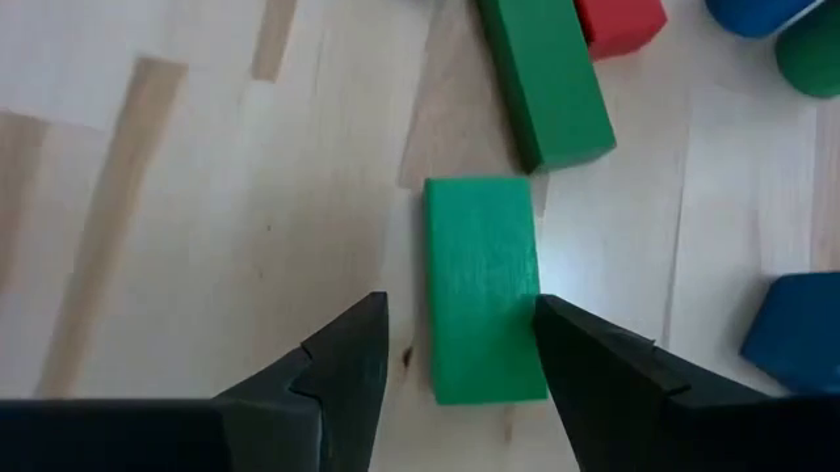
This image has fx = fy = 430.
With respect to the gripper tips, the lateral displacement of the red bar at (624, 20) is 1.8 in to the right.
With respect to the gripper tips, the lateral displacement of the long green bar at (545, 85) is 0.9 in to the right.
Counting only the direction the gripper points, the red bar at (624, 20) is ahead of the jaw tips by 1.8 in.
